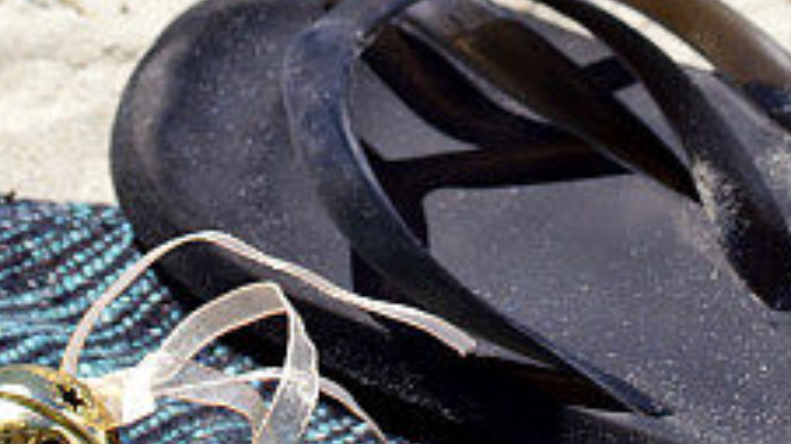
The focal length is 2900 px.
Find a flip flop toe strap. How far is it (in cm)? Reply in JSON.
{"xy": [411, 249], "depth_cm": 62.6}
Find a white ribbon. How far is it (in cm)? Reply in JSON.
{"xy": [229, 389], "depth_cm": 62.3}
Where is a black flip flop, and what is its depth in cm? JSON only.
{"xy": [572, 260], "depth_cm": 69.6}
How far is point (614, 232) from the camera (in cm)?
70.6
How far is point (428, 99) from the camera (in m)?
0.748
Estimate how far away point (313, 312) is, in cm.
65.3
